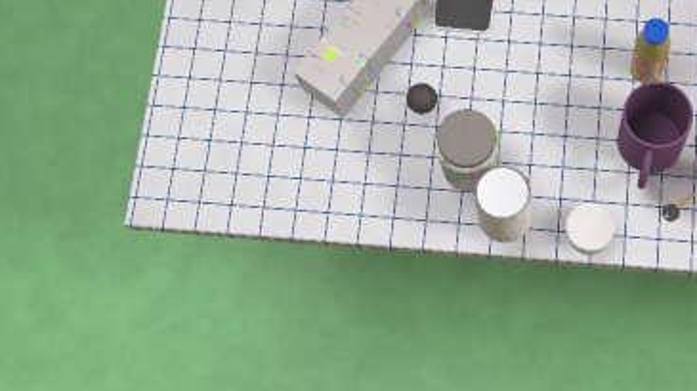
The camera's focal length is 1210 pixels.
1. Depth reading at the jar at (466, 147)?
About 1.41m.
2. How far is the point at (415, 119) from where the picture was taken?
About 1.55m.
3. how far apart the jar at (466, 147) and the point at (665, 161)
About 0.25m.
4. I'm trying to figure out if the point at (655, 109) or the point at (272, 254) is closer to the camera. Which?
The point at (655, 109).
5. Is the camera closer to the point at (69, 203) than to the point at (676, 113)? Yes or no?
No.
